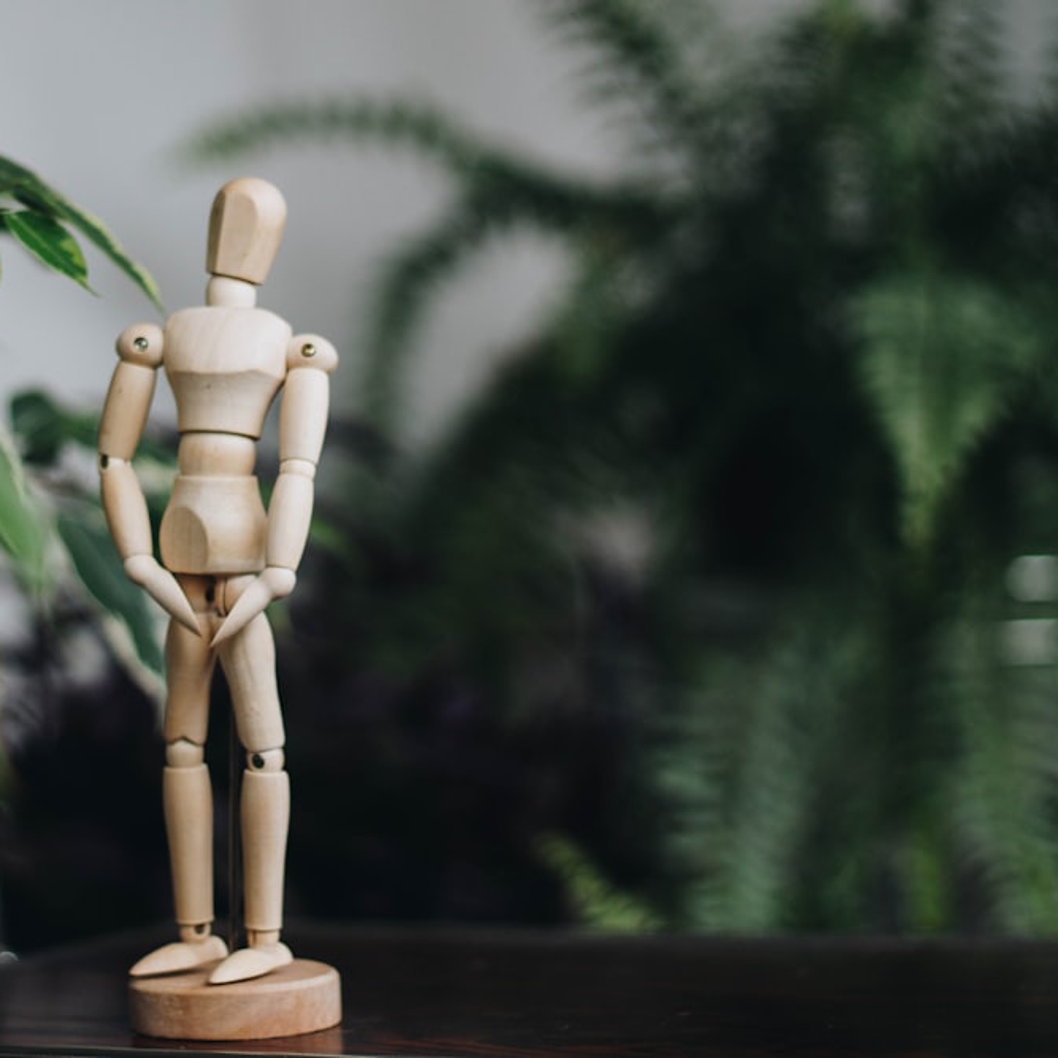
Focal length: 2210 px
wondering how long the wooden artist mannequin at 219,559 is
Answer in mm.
It comes to about 278 mm.
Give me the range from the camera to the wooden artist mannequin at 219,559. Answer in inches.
Approximately 29.7 in.
